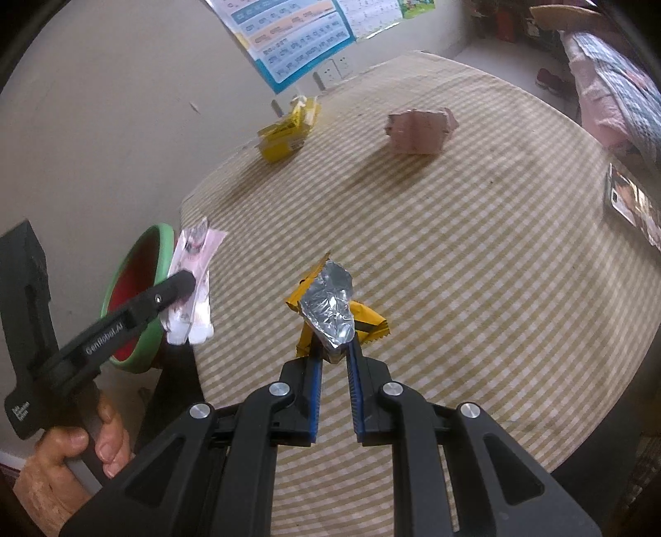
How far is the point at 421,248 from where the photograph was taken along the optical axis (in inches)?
7.51

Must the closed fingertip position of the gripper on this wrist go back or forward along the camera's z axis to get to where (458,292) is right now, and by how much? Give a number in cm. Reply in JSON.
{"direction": "forward", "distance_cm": 3.8}

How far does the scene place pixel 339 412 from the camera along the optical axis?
0.551 feet

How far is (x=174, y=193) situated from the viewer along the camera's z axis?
1.677 ft

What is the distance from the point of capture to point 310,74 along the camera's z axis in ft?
1.905

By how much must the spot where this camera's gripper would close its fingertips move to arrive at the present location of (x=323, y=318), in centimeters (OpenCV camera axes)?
(-0.4, -2.1, -2.9)

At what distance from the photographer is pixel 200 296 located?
17.6cm

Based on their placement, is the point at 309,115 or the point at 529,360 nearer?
the point at 529,360

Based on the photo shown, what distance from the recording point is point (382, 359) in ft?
0.566

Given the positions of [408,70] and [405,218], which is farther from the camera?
[408,70]

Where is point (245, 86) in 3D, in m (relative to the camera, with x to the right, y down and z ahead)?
(-0.219, -0.491, 0.480)

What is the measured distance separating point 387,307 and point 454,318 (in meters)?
0.051

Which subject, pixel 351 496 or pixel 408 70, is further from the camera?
pixel 408 70

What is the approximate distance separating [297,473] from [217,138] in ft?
2.213

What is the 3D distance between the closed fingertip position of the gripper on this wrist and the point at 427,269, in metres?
0.100

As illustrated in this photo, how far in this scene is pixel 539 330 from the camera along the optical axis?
5.20 inches

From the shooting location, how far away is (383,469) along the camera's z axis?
0.457ft

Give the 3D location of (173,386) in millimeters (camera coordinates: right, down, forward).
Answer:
(-184, 125, 234)

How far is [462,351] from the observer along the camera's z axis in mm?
151

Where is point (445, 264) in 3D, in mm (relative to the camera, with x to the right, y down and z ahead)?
(87, -11, 179)

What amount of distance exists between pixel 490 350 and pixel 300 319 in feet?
0.492

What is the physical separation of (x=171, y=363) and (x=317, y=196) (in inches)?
10.36

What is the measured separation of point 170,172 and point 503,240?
0.643 metres

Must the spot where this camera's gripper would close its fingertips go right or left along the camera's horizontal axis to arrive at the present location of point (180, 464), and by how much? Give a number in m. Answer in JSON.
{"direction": "left", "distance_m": 0.039}

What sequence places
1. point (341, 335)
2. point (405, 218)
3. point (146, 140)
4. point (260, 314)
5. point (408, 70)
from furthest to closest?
point (146, 140)
point (408, 70)
point (260, 314)
point (405, 218)
point (341, 335)

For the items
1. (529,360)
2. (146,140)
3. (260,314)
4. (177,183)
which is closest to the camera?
(529,360)

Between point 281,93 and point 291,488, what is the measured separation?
0.810 metres
